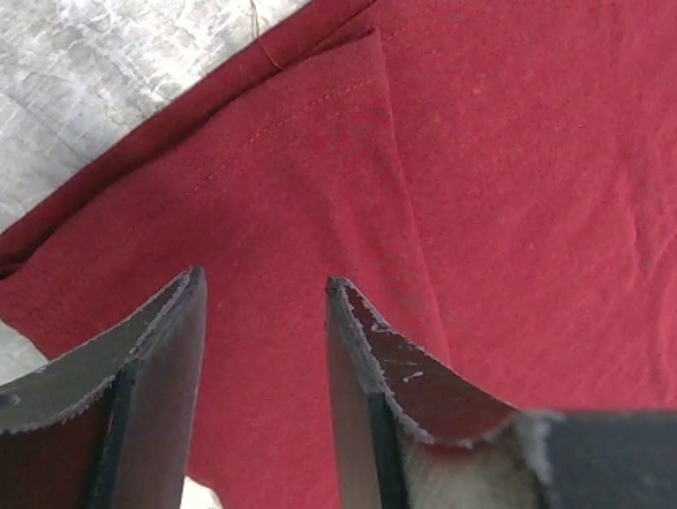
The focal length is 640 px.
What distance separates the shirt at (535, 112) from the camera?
Approximately 25.6 cm.
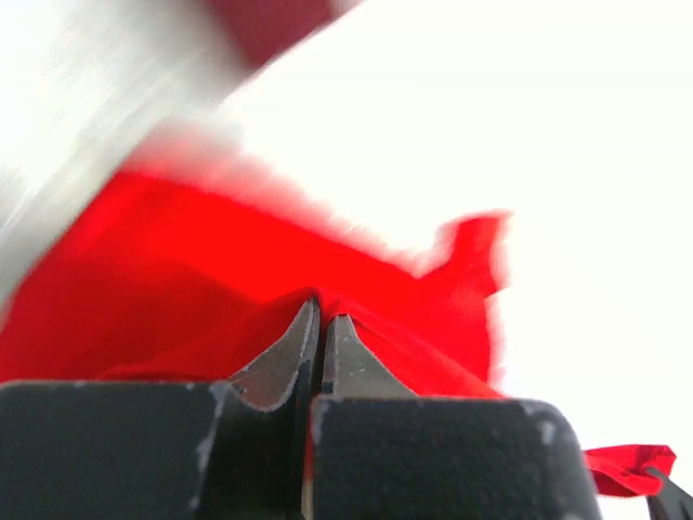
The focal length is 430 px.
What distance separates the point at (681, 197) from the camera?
Approximately 46.7 cm.
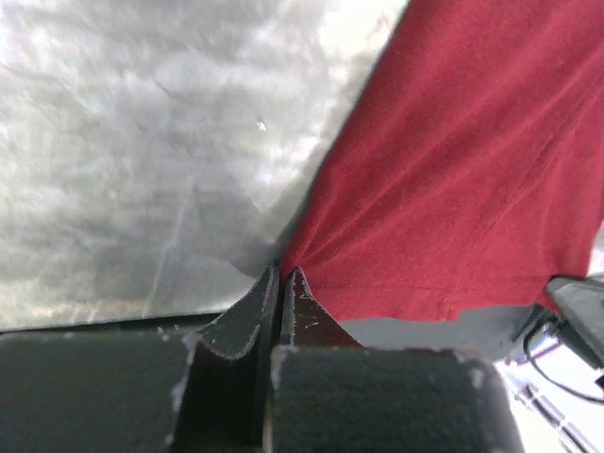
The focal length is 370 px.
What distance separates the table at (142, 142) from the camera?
Approximately 9.6 cm.
